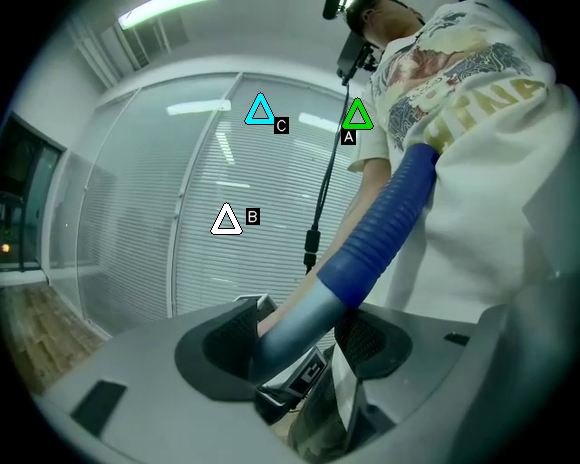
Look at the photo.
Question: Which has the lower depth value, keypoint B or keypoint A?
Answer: keypoint B

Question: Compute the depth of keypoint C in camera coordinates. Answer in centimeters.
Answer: 79.3

